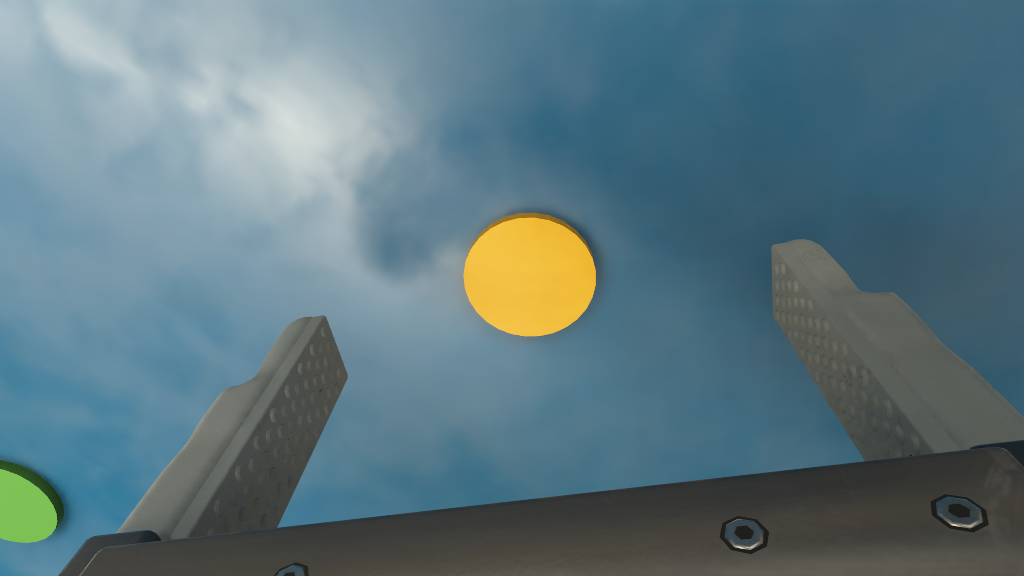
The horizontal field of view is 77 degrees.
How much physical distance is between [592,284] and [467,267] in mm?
38

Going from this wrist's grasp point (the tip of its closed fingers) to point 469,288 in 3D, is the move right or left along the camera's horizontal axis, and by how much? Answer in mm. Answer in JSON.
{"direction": "left", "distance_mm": 21}

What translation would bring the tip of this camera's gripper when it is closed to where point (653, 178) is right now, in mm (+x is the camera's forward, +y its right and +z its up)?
(19, 32, 38)

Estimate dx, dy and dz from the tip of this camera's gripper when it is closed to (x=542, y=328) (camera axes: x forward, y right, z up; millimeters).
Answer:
(39, 1, -6)

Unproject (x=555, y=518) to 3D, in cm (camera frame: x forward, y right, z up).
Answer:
(7.4, 0.5, -2.6)

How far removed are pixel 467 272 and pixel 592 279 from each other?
1.48 inches

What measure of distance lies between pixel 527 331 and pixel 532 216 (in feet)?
0.125

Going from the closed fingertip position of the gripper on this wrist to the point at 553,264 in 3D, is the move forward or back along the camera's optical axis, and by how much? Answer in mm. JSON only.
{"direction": "forward", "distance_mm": 29}

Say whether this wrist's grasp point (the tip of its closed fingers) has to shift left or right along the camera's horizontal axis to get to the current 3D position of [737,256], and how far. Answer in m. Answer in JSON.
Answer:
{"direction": "right", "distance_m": 0.059}

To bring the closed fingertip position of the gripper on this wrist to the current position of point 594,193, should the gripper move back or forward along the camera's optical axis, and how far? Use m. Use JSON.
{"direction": "forward", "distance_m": 0.022}

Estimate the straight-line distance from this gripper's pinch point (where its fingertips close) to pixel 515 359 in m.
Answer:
0.053

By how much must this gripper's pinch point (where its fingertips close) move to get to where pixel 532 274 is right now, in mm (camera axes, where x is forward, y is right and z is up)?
(31, -2, 11)

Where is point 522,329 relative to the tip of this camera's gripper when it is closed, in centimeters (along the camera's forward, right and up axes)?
(3.9, -0.5, -0.6)

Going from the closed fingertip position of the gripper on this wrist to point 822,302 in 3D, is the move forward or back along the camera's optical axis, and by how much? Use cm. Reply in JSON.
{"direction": "back", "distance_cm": 3.8}

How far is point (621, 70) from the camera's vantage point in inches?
6.73

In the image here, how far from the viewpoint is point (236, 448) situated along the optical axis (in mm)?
122

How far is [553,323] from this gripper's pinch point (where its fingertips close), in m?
0.038

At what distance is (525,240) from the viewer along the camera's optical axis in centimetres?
19.0

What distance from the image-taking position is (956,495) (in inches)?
2.60

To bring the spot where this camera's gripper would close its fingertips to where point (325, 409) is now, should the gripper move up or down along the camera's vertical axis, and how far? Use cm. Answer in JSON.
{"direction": "down", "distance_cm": 2.3}
